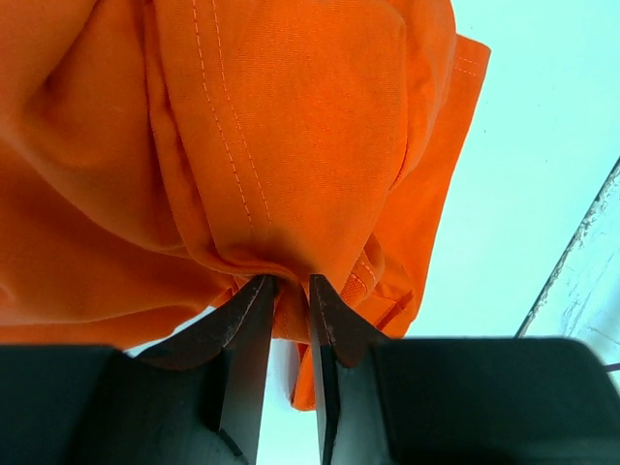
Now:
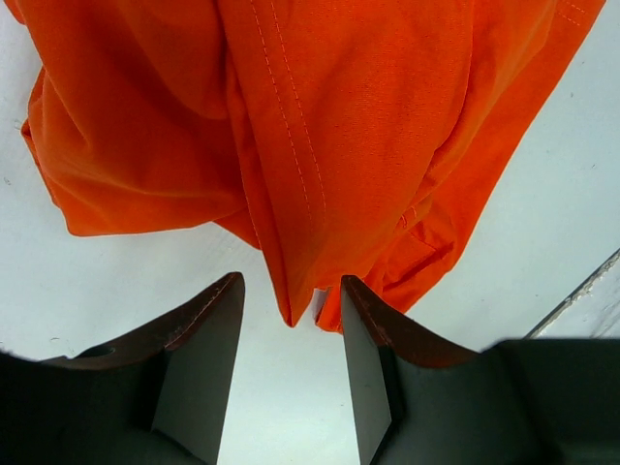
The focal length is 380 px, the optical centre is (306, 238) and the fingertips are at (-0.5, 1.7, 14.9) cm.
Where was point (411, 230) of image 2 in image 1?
[372, 292]
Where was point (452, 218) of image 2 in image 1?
[405, 267]
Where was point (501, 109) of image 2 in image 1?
[427, 157]
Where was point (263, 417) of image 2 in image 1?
out of view
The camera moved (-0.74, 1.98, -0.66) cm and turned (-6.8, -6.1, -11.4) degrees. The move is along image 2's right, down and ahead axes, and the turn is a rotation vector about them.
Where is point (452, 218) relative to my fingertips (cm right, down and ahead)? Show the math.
Match in image 1: (405, 267)
Lens distortion: small
Without the rotation = (405, 267) rotated by (6.8, 6.1, 11.4) degrees = (445, 246)
Parallax in y = 246 - 218 = 28 px
Pixels from centre = 246 - 238 = 8 px
Depth = (focal length * move down - pixels from centre * move ahead) / parallax = (380 * 1.98 - 8 * (-0.66)) / 28 = (752.4 - (-5.28)) / 28 = 757.68 / 28 = 27.1 cm
Right of the camera = (x - centre x) * depth / focal length = (452 - 306) * 27.1 / 380 = 10.4 cm
Down from the camera = (y - centre y) * depth / focal length = (218 - 238) * 27.1 / 380 = -1.4 cm
Offset = (right, down, depth) - fingertips = (10.4, -1.4, 27.1) - (-0.5, 1.7, 14.9) = (10.9, -3.1, 12.2) cm
Between the fingers? no
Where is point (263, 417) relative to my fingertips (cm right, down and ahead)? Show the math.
Match in image 1: out of view, so can't triangulate
Depth ~ 34.0 cm
Right of the camera = (x - centre x) * depth / focal length = (263 - 306) * 34.0 / 380 = -3.8 cm
Down from the camera = (y - centre y) * depth / focal length = (417 - 238) * 34.0 / 380 = 16.0 cm
Offset = (right, down, depth) - fingertips = (-3.8, 16.0, 34.0) - (-0.5, 1.7, 14.9) = (-3.3, 14.3, 19.1) cm
Between the fingers? no
